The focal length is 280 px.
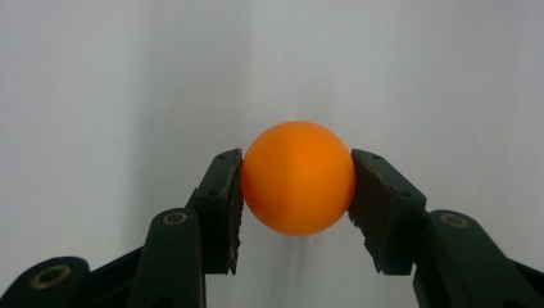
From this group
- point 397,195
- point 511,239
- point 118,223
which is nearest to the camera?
point 397,195

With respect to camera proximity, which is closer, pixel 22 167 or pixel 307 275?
pixel 307 275

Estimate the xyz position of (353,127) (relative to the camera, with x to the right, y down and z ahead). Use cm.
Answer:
(4.4, -1.4, 15.1)

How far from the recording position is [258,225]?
16.0 centimetres

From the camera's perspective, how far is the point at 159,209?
170 millimetres

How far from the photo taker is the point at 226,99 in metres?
0.16

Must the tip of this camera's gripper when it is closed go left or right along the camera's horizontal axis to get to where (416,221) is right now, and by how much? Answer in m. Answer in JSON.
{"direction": "right", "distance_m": 0.024}

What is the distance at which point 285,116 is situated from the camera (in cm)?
15.7

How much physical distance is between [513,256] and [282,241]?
117 mm

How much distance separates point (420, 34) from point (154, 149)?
0.16 m

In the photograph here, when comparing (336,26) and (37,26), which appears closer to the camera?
(336,26)

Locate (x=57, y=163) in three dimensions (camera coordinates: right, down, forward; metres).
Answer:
(-0.142, 0.006, 0.182)

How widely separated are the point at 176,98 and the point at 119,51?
49 millimetres

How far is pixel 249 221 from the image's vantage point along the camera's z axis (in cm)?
16.0

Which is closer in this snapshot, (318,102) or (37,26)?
(318,102)

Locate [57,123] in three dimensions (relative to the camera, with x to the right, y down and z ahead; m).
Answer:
(-0.142, -0.020, 0.182)

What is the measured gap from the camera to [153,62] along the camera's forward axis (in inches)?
6.73

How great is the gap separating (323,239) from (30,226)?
7.61 inches

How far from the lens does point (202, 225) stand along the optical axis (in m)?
0.07

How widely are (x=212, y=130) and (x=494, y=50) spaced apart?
0.509 feet

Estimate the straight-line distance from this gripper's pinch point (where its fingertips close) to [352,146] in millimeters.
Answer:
52

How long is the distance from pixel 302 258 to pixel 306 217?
0.286ft

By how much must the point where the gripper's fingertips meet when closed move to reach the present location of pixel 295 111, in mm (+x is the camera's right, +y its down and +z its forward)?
(4, -32, 43)

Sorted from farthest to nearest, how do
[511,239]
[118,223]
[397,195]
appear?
[118,223], [511,239], [397,195]

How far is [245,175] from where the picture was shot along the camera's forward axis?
0.09 metres

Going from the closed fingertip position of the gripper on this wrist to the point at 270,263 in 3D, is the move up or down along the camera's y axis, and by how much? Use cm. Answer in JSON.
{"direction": "down", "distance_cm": 5.5}

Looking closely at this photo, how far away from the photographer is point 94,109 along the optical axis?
0.582ft
